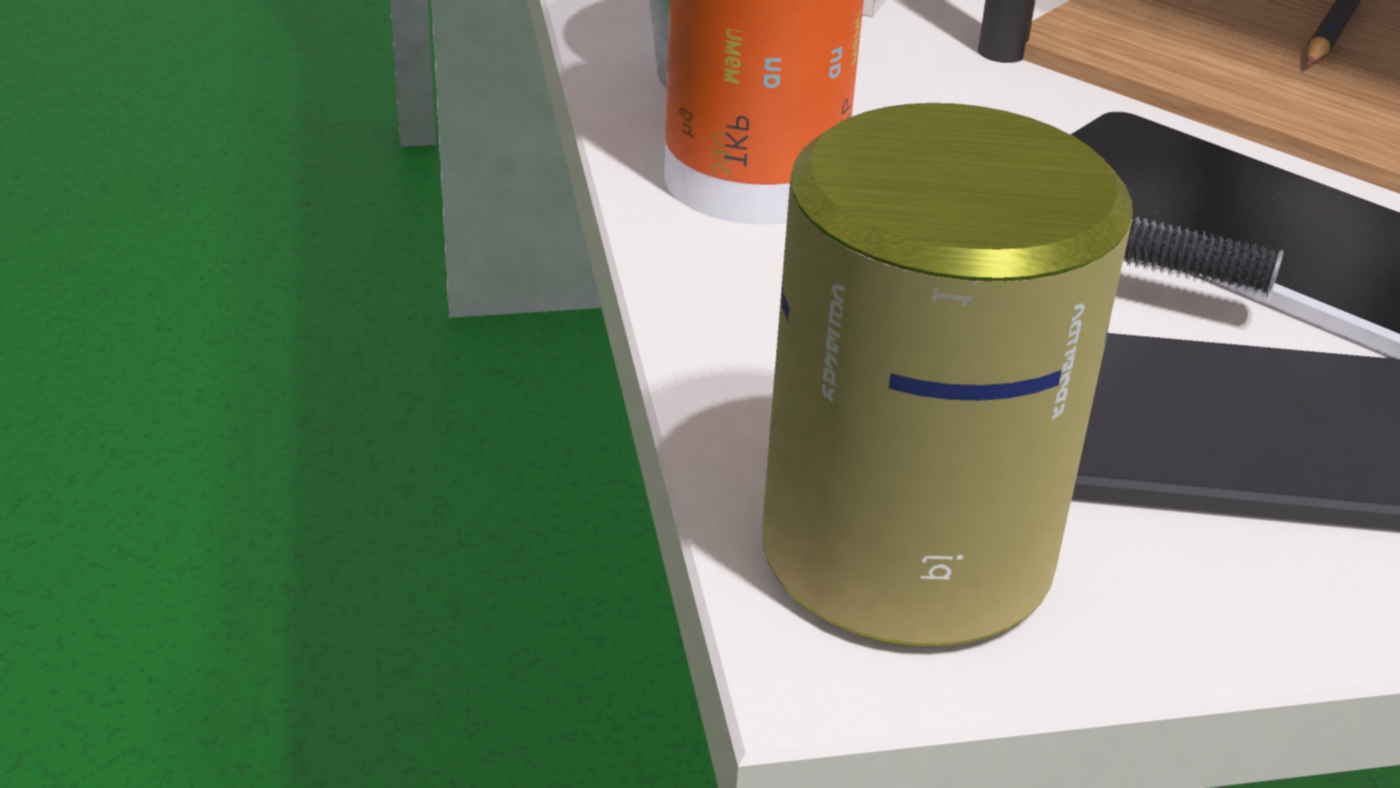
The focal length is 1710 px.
### In three-dimensional space, how far apart are the point at 1130,176 and the can at 936,366?
(A) 12.1 cm (B) 5.6 cm (C) 2.6 cm (D) 26.0 cm
(D)

### distance from camera to the can at 936,366?
(A) 19.6 cm (B) 116.1 cm (C) 35.5 cm (D) 64.2 cm
(C)

### how much further is the point at 468,385 than the point at 733,30 from the cam
(A) 248.8 cm (B) 148.5 cm
(B)

### Find the depth of the point at 1374,131.
(A) 128.7 cm (B) 265.5 cm (C) 62.4 cm
(C)

### Estimate the distance that separates the point at 1341,245 and the point at 1374,131.
(A) 9.4 cm (B) 20.3 cm
(A)

### Tell me the distance between the camera and the point at 1341,245.
(A) 55.3 cm (B) 84.3 cm
(A)

### I need to know: is the point at 172,97 nearer the camera than the point at 869,95 is?
(A) No (B) Yes
(A)

### please estimate depth for the point at 1130,176
(A) 108.0 cm (B) 58.6 cm (C) 31.7 cm
(B)

